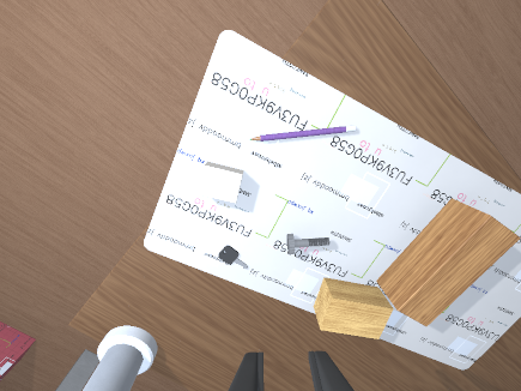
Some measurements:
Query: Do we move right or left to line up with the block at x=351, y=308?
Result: Easy: right.
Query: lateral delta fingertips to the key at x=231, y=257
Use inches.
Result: Best guess: 2.2 inches to the left.
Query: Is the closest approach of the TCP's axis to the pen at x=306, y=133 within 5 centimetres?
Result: no
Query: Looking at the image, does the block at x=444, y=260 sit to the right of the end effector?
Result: yes
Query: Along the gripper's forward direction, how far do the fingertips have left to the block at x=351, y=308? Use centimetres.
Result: Looks like 21.3 centimetres.
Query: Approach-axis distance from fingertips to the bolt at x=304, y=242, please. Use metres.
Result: Around 0.238 metres forward.
